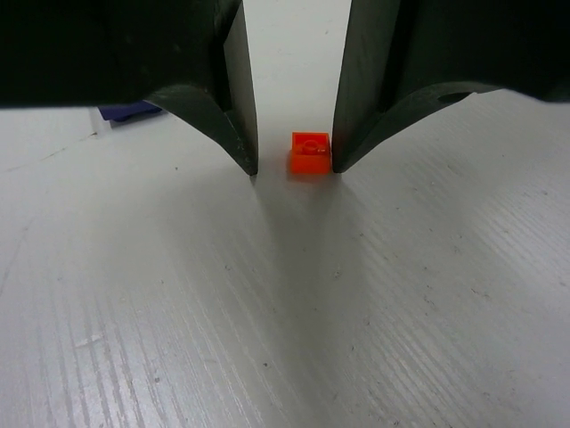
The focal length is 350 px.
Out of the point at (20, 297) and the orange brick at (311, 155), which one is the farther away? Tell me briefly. The orange brick at (311, 155) is deeper.
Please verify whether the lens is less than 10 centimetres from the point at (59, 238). No
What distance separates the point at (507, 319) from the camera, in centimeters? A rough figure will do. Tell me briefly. Looks like 11 centimetres.
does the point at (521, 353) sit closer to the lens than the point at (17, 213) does Yes
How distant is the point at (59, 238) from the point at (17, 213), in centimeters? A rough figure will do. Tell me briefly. It comes to 2 centimetres.
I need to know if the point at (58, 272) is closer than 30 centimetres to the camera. Yes
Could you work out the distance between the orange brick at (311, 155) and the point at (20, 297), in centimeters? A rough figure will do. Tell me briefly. roughly 11 centimetres
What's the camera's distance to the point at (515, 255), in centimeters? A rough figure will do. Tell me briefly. That's 13 centimetres.
